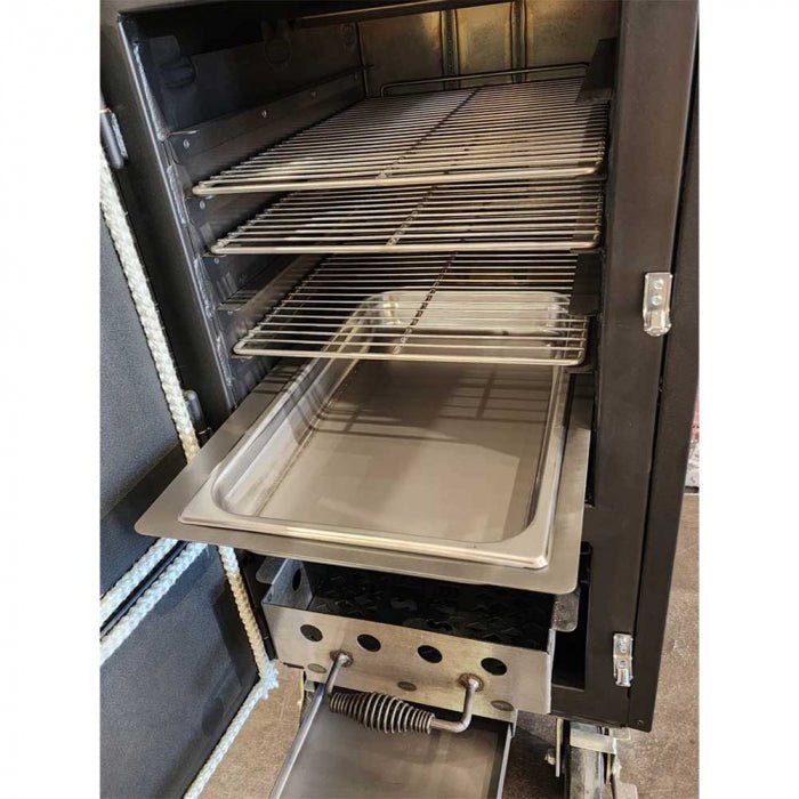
Could you tell me how long the perforated metal plate at (411, 662) is in the real world?
(A) 27.7 centimeters
(B) 58.7 centimeters

A

